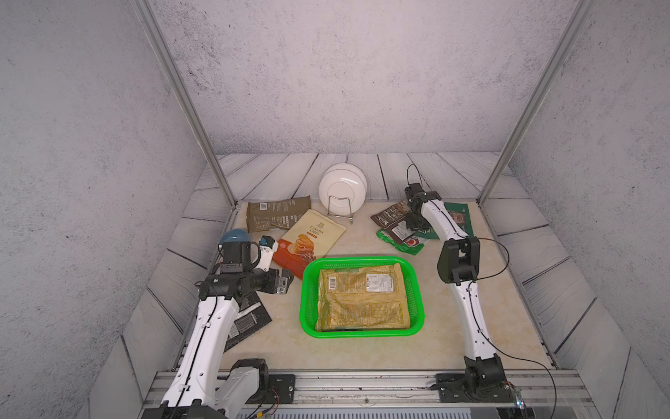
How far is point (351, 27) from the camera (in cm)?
76.5
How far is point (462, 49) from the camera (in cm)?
80.2
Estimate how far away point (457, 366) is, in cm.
78.7
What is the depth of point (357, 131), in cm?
100.2
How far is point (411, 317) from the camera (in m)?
0.835
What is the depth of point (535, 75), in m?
0.860
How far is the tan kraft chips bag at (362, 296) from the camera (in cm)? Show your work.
Endpoints: (317, 298), (406, 295)
Actual size ≈ 29.8 cm
Size in the image = √((406 - 317)² + (298 - 295)²) = 89 px
Focal length ≈ 260 px
Depth = focal length × actual size / size in the image = 260 × 29.8 / 89 = 87.1 cm
